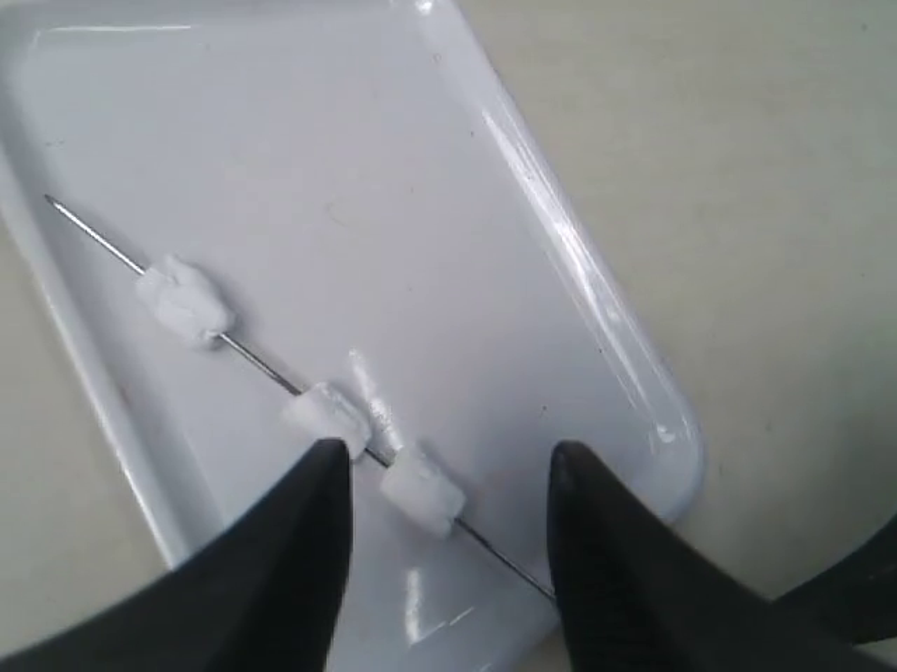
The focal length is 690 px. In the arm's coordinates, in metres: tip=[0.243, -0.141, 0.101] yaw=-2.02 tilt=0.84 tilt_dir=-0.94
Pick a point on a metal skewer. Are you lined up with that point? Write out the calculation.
Metal skewer: pixel (238, 346)
Spot straight below the gripper: (288, 517)
Gap right in the picture ≈ -0.020 m
Gap up in the picture ≈ 0.049 m
Picture right, in the arm's axes = (cos(yaw), sin(yaw)) = (cos(-2.02), sin(-2.02)) = (-0.434, -0.901)
Picture up, in the arm's axes = (-sin(yaw), cos(yaw)) = (0.901, -0.434)
Move = gap right * picture right + gap up * picture up = -0.020 * (-0.434, -0.901) + 0.049 * (0.901, -0.434) = (0.053, -0.003) m
New position = tip + move = (0.243, -0.141) + (0.053, -0.003) = (0.296, -0.144) m
Length of the move = sqrt(0.053^2 + (-0.003)^2) = 0.053 m
Lined up (within 0.02 m)? 0.053 >= 0.02, so no
